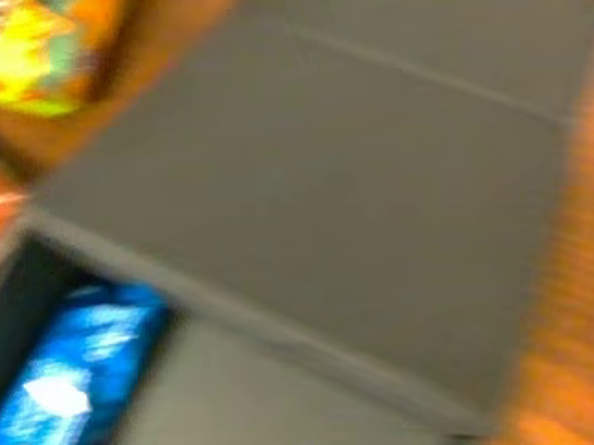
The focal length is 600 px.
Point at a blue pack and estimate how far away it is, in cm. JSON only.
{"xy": [67, 399], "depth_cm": 25.5}
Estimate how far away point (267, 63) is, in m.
0.308
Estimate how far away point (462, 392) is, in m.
0.202
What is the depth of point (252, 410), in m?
0.285
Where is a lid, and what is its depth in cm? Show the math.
Position in the image: (319, 186)
Opposite edges: (160, 81), (549, 225)
Size in the image = √((549 − 160)² + (225 − 81)²) = 415 px
True size ≈ 19.2 cm
Distance from the camera = focal length × true size ÷ size in the image = 600 × 19.2 ÷ 415 = 27.8 cm
